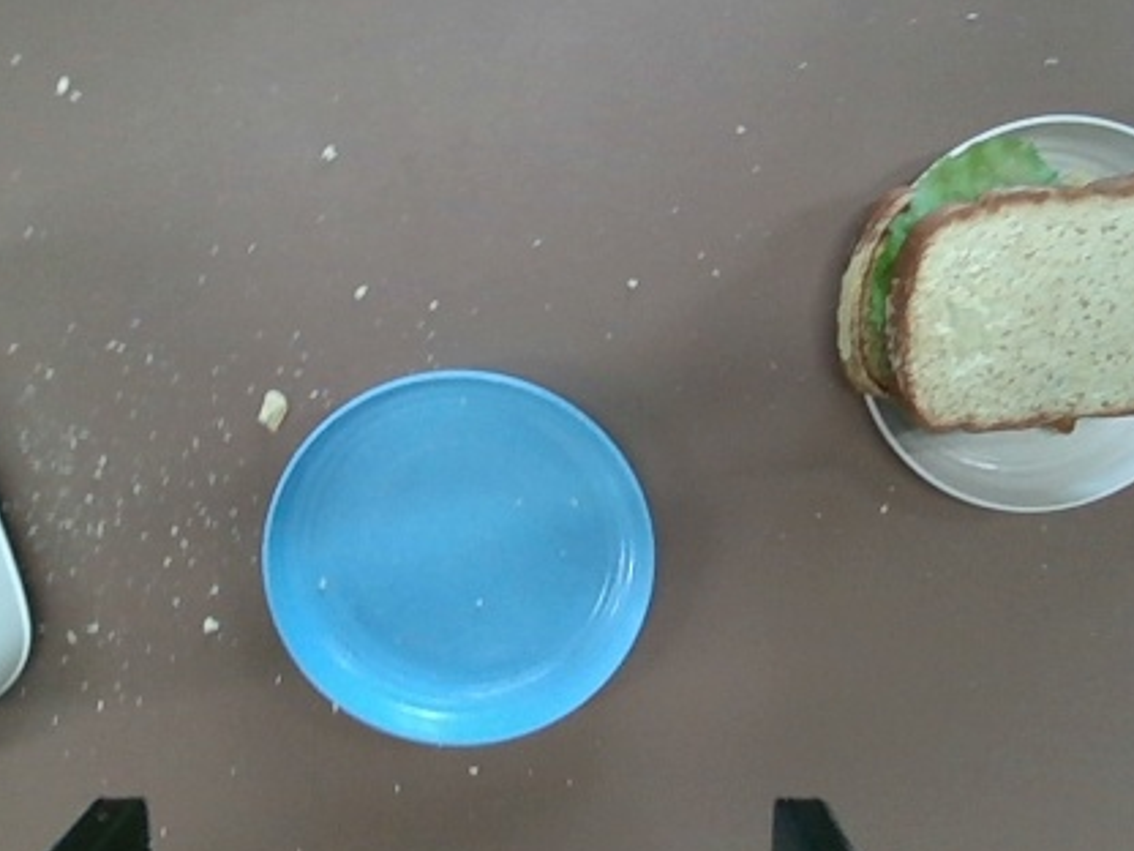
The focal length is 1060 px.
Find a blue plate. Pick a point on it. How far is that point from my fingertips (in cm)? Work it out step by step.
Where the fingertips would meet: at (466, 820), depth ≈ 16.4 cm
Blue plate: at (459, 557), depth ≈ 55.3 cm
Ahead = object depth - fingertip depth = 55.3 - 16.4 = 38.9 cm
Right of the fingertips ≈ -2.8 cm
Down from the fingertips ≈ 0.9 cm
Distance = √(ahead² + right² + down²) = √(38.9² + (-2.8)² + 0.9²) = 39.0 cm
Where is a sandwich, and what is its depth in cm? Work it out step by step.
Position in the image: (1004, 285)
Edge pixels: (991, 430), (1019, 136)
Size in the image = √((1019 - 991)² + (430 - 136)²) = 295 px
Actual size ≈ 13.5 cm
Depth = focal length · actual size / size in the image = 1060 · 13.5 / 295 = 48.5 cm
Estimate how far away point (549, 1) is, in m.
0.510
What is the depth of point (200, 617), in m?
0.560
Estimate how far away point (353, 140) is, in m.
0.518
